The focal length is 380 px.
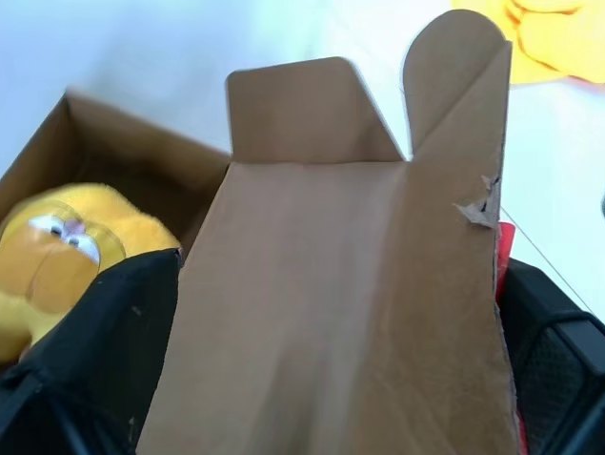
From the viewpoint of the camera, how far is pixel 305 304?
0.15 metres

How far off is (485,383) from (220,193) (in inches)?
6.27

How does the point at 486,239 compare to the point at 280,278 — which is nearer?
the point at 486,239

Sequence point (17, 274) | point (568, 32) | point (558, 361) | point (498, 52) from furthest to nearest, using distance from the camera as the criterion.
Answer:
point (568, 32), point (17, 274), point (498, 52), point (558, 361)

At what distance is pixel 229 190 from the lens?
20.4cm

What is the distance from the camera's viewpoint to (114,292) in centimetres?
7.0

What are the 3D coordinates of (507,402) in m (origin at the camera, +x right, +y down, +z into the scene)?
(0.039, 0.033, 0.071)

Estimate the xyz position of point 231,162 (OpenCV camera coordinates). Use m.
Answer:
(-0.044, -0.039, 0.228)

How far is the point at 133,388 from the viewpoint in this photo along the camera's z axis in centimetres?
6.9

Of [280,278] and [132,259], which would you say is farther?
[280,278]

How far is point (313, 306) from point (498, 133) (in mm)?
92

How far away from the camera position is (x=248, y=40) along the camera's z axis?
13.81 inches

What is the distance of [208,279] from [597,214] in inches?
15.46

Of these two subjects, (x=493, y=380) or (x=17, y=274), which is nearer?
(x=493, y=380)

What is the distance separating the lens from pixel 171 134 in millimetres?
215

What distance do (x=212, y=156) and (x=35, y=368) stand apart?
7.13 inches

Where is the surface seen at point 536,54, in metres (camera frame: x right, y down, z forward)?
(0.265, -0.195, 0.426)

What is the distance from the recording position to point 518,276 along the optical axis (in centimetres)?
7.7

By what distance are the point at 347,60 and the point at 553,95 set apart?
35.2 centimetres

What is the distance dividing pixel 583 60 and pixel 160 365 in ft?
1.77

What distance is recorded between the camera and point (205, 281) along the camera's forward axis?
16.0cm

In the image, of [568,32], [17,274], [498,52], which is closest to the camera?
[498,52]

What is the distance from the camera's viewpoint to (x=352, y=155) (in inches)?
7.98
